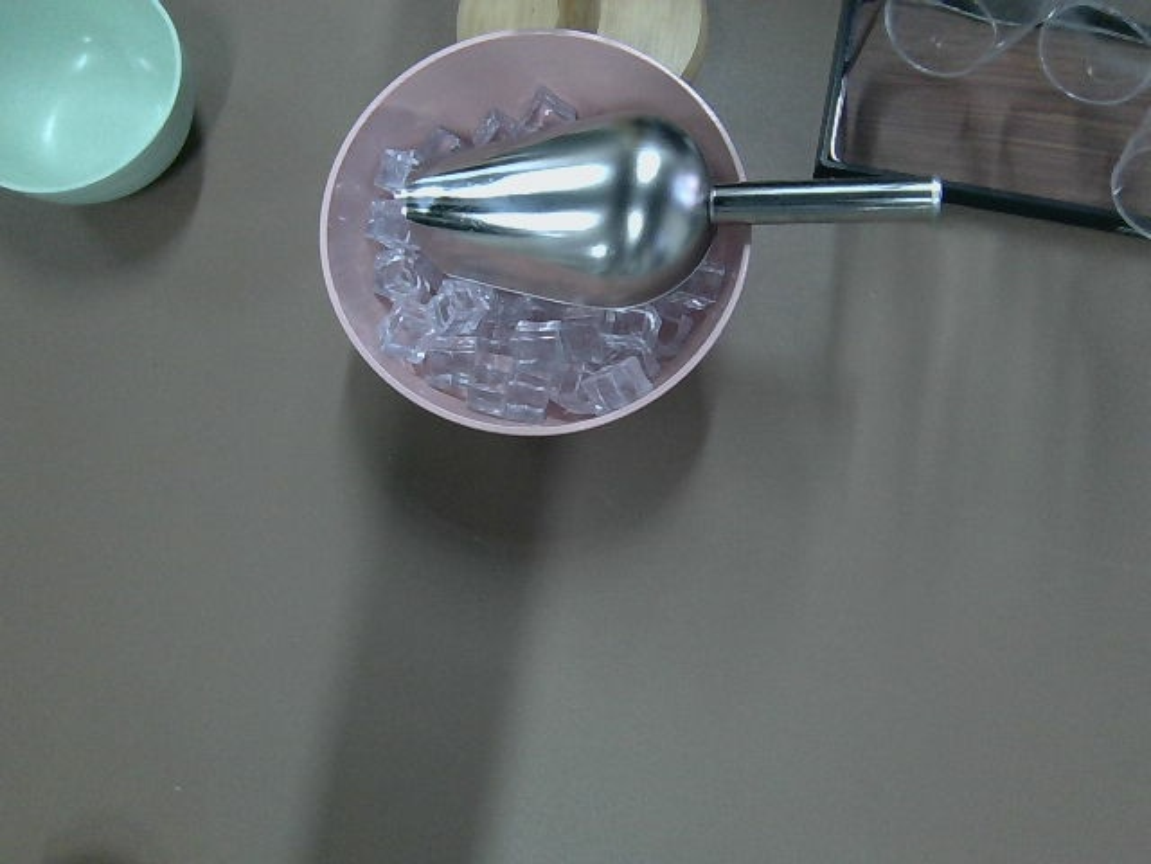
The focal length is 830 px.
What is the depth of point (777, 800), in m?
0.420
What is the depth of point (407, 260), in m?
0.417
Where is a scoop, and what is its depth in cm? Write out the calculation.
Location: (597, 211)
Endpoints: (650, 118), (690, 271)
Apparent span = √((690 − 650)² + (271 − 118)²) = 158 px
Physical span ≈ 7.0 cm
Distance from the camera = focal length × physical span ÷ apparent span = 830 × 7.0 ÷ 158 = 36.8 cm
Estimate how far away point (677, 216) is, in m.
0.362
